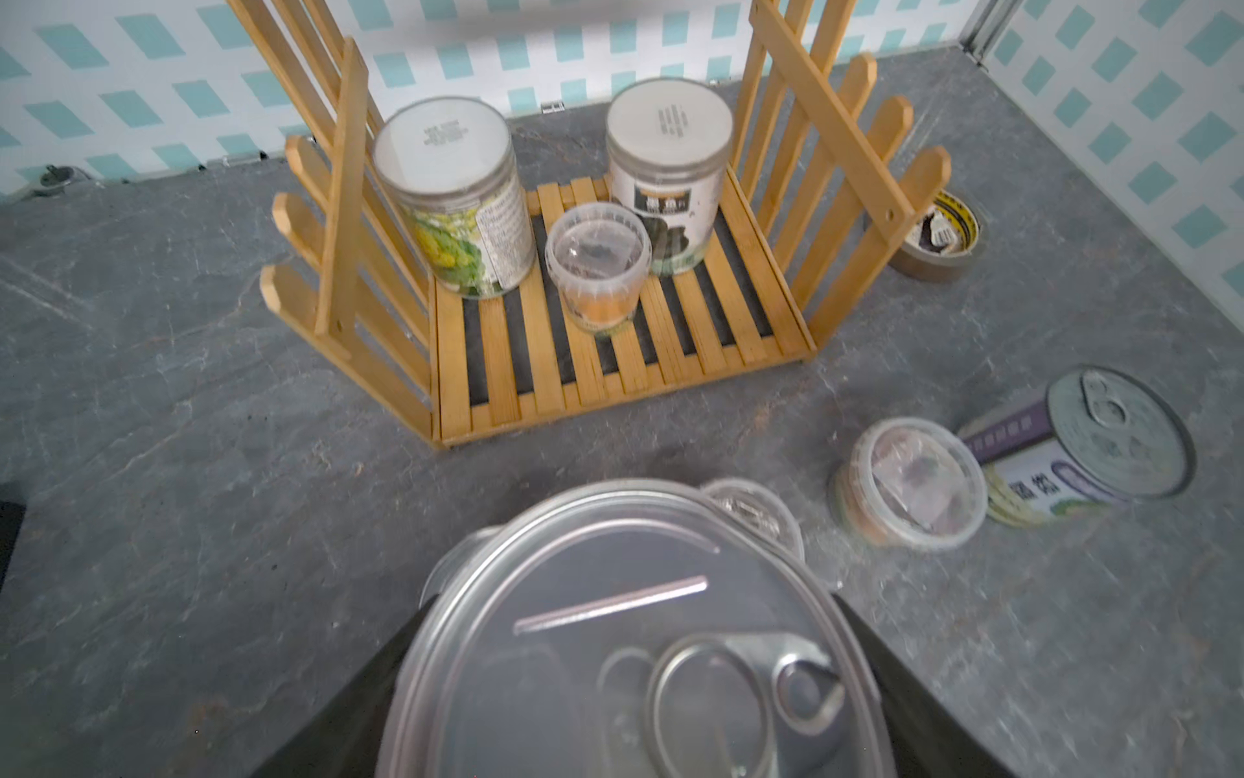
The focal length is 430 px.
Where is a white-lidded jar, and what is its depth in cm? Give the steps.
Location: (447, 166)
Endpoints: (404, 211), (519, 183)
Size in the image = sqrt((519 - 404)**2 + (211 - 183)**2) = 118 px
Actual size ~ 7.3 cm
Distance from the camera = focal length * actual size / size in the image = 430 * 7.3 / 118 = 26.6 cm
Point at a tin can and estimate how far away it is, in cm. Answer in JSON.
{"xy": [1086, 449], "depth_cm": 23.5}
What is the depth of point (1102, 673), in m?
0.260
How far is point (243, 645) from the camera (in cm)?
25.9
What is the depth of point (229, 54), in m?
0.395
